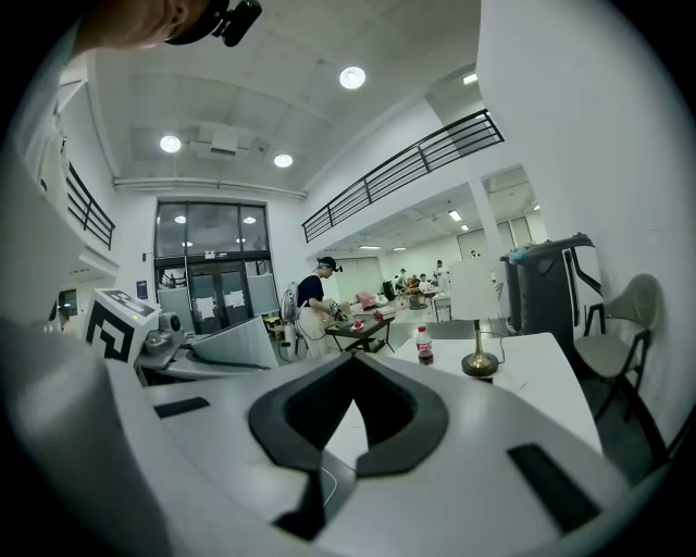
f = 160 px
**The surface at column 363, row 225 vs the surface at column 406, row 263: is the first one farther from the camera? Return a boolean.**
False

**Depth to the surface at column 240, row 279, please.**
4.50 m

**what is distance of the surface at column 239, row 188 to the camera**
4.33 m

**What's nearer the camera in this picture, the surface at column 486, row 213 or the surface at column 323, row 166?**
The surface at column 486, row 213

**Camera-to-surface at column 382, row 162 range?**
3.44 m

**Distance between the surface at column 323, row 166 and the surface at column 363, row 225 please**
2.56 m

